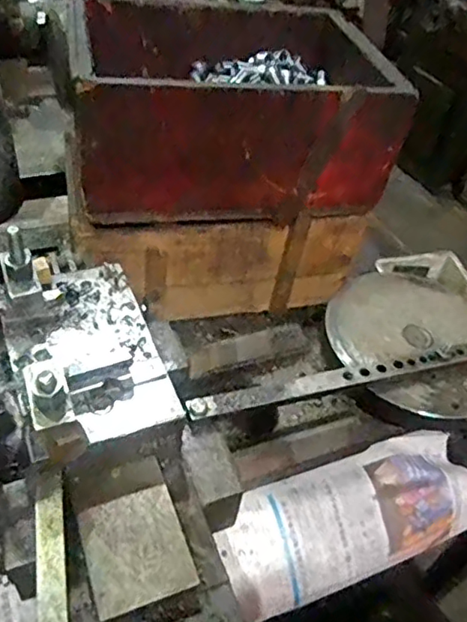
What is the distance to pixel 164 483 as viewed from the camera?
42.8cm

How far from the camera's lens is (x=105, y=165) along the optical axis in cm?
56.1

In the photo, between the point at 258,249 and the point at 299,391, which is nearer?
the point at 299,391

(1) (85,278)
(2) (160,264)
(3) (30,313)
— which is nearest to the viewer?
(3) (30,313)

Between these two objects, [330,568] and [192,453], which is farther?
[330,568]

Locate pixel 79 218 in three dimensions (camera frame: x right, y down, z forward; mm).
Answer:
(-165, -99, 607)

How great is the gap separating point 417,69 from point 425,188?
504 mm

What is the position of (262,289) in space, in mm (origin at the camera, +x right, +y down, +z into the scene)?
(38, -28, 753)

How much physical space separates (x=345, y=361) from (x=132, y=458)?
0.235 meters

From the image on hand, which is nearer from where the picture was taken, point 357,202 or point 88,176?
point 88,176

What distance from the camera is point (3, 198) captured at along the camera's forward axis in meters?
0.600

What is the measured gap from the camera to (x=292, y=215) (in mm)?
667

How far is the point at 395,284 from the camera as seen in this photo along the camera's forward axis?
0.646m

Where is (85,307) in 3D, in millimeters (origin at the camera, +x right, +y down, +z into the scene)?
(-128, -3, 489)

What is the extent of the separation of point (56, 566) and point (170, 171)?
1.258 ft

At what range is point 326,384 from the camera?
52.2 cm

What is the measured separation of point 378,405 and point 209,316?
277 millimetres

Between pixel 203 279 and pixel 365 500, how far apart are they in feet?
1.015

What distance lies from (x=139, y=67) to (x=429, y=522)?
0.632m

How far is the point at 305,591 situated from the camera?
0.549 m

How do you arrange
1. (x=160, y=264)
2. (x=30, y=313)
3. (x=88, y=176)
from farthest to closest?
(x=160, y=264)
(x=88, y=176)
(x=30, y=313)

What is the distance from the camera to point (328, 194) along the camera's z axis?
657 mm

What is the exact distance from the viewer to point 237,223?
2.162 feet
